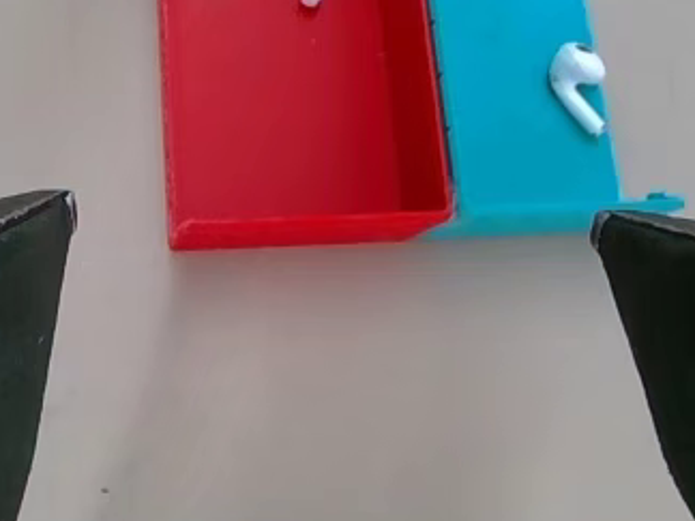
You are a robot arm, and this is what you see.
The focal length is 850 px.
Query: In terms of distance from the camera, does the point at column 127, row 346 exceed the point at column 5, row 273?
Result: Yes
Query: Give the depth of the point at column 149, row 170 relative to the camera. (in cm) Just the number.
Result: 24.3
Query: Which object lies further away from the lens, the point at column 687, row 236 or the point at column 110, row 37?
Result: point at column 110, row 37
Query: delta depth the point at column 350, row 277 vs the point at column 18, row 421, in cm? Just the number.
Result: 17.5
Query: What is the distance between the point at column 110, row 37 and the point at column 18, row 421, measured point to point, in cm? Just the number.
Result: 19.0
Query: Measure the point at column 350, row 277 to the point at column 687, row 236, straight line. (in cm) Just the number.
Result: 17.1
